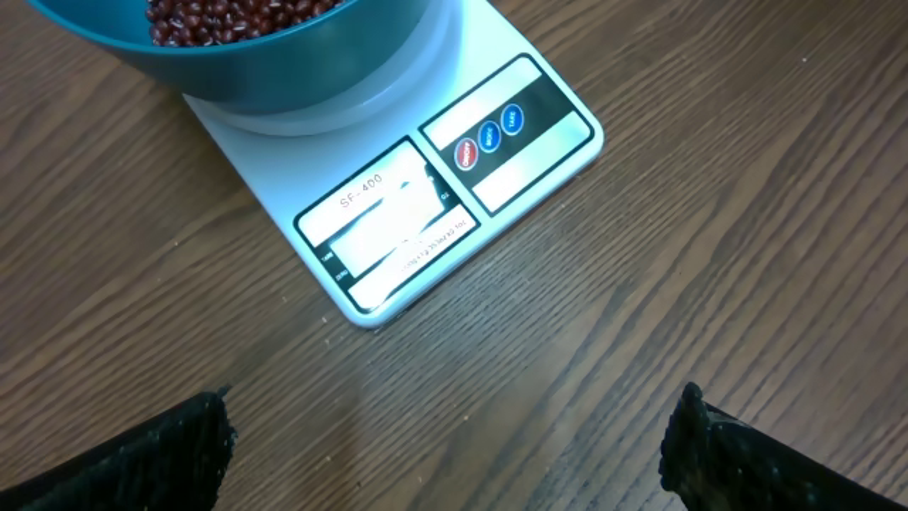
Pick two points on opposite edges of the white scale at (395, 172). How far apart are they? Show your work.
True size: about 15.0 cm
Edge pixels: (274, 221), (517, 31)
Apparent size = sqrt((517 - 274)^2 + (221 - 31)^2) = 308 px
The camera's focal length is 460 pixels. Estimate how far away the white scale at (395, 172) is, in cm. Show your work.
Depth = focal length * true size / apparent size = 460 * 15.0 / 308 = 22.4 cm
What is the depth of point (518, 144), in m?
0.22
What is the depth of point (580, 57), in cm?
25.0
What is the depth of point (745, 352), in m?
0.21
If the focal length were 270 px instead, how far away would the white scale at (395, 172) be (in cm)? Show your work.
Depth = focal length * true size / apparent size = 270 * 15.0 / 308 = 13.1 cm
